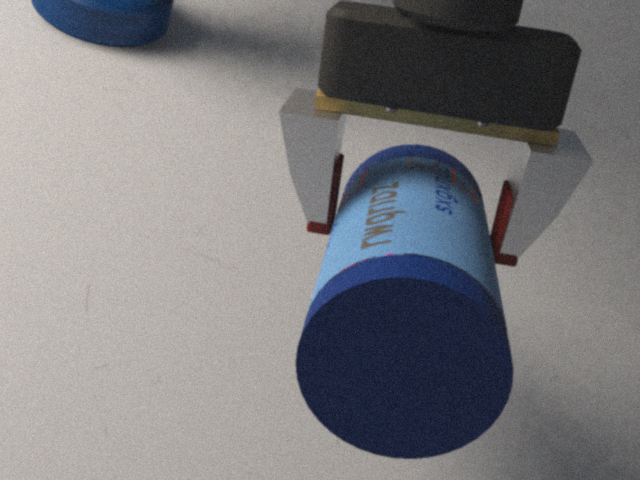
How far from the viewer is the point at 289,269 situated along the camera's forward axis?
0.45 meters

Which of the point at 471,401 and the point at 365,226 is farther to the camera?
the point at 365,226

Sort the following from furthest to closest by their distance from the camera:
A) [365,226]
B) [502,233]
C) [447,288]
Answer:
[502,233] > [365,226] > [447,288]

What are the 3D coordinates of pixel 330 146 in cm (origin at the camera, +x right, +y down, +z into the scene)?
(0.4, -3.5, 27.5)

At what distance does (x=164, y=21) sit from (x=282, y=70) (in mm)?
105

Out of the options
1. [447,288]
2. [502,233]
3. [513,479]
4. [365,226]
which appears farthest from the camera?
[513,479]

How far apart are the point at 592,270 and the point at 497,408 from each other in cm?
36.7

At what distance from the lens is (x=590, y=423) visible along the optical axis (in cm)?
43.7

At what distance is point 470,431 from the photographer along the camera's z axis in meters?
0.23

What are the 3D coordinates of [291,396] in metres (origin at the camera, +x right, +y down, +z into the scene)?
(-0.015, 0.081, 0.381)

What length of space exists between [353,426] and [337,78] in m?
0.12

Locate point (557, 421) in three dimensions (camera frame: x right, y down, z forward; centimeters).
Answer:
(13.9, 10.6, 42.9)

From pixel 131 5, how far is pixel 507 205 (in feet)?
1.24

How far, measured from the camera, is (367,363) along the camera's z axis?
0.732 ft

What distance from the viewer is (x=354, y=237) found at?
248 millimetres

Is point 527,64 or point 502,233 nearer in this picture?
point 527,64

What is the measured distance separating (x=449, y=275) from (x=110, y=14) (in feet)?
1.38

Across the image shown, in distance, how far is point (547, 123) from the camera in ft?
0.86

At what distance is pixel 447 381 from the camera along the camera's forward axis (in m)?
0.22

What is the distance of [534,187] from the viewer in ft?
0.89

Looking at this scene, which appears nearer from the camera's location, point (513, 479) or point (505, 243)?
point (505, 243)

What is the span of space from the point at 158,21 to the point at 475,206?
0.38 metres

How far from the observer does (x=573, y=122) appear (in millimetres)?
738
